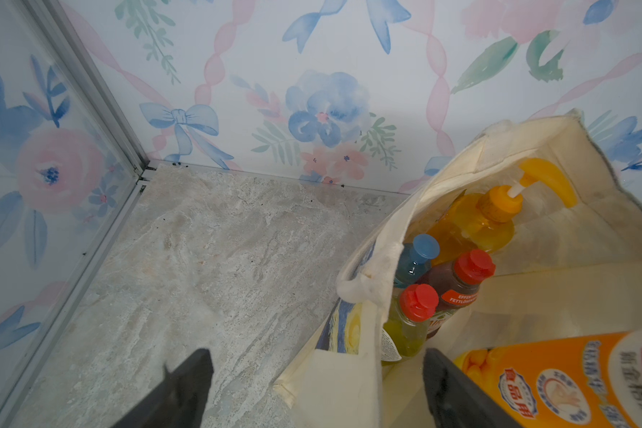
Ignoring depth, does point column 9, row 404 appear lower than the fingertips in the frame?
Yes.

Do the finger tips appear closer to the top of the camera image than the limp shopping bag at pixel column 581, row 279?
No.

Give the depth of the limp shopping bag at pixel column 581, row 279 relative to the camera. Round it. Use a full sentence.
The limp shopping bag at pixel column 581, row 279 is at a depth of 26 centimetres.

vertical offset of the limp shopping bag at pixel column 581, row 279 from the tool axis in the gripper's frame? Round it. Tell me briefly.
Move 8 centimetres down.

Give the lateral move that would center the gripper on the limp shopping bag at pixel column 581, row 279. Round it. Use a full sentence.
The arm's lateral step to align the jaws with the limp shopping bag at pixel column 581, row 279 is 28 centimetres to the right.

